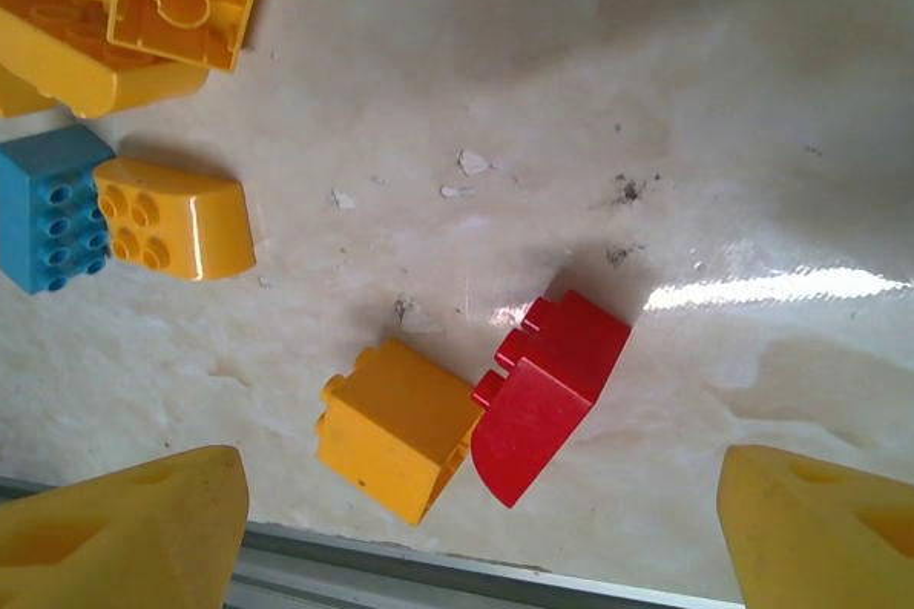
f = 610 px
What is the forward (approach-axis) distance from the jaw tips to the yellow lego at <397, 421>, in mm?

63 millimeters

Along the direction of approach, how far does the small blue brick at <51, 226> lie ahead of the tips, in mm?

136 millimeters

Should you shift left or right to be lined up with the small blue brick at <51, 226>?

left

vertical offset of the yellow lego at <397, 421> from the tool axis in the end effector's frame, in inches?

down: 1.8 inches

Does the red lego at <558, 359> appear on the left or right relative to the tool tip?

right

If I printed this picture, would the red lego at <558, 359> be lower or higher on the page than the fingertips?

higher

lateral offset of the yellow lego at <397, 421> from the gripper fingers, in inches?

left: 0.9 inches

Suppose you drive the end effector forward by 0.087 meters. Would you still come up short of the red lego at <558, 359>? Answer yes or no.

no

